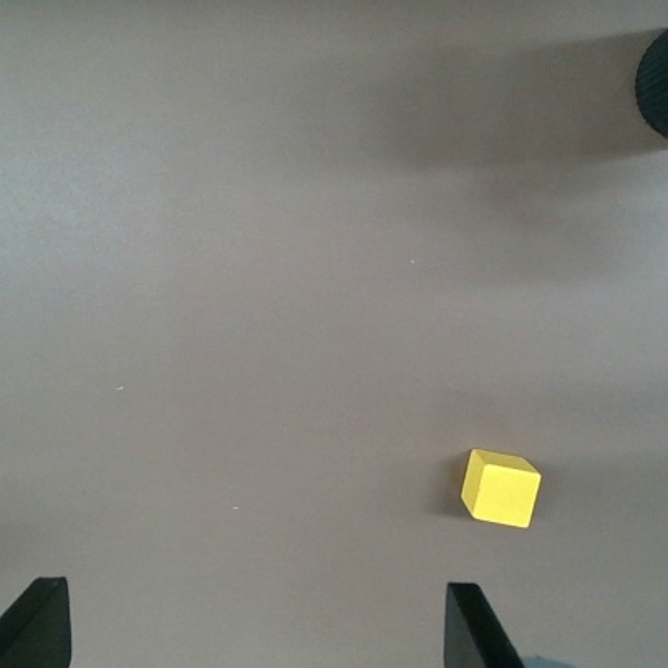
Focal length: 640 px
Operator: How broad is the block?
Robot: About 6.2 centimeters
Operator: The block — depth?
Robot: About 53.5 centimeters
